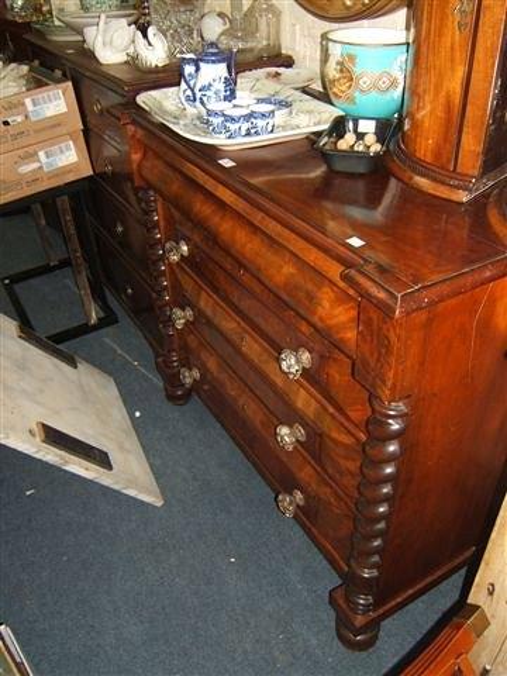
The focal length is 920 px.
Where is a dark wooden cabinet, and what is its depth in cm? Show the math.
Position in the image: (114, 165)
Edge pixels: (80, 44), (157, 351)
Size in the image = √((157 - 80)² + (351 - 44)²) = 317 px
True size ≈ 97.4 cm
Depth = focal length · true size / size in the image = 920 · 97.4 / 317 = 282.7 cm
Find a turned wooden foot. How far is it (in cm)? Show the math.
Position in the image: (172, 383)
Edge pixels: (158, 358), (183, 403)
Size in the image = √((183 - 158)² + (403 - 358)²) = 51 px
True size ≈ 16.1 cm
Depth = focal length · true size / size in the image = 920 · 16.1 / 51 = 290.4 cm
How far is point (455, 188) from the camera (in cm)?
174.0
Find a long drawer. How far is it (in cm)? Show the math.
Position in the image: (276, 389)
Edge pixels: (178, 273), (355, 496)
Size in the image = √((355 - 178)² + (496 - 273)²) = 285 px
True size ≈ 64.8 cm
Depth = focal length · true size / size in the image = 920 · 64.8 / 285 = 209.2 cm
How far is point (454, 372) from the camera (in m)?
1.73
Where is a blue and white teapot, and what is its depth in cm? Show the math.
Position in the image: (207, 78)
Edge pixels: (188, 107), (228, 51)
Size in the image = √((228 - 188)² + (107 - 51)²) = 69 px
True size ≈ 15.6 cm
Depth = focal length · true size / size in the image = 920 · 15.6 / 69 = 208.0 cm
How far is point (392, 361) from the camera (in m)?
1.62
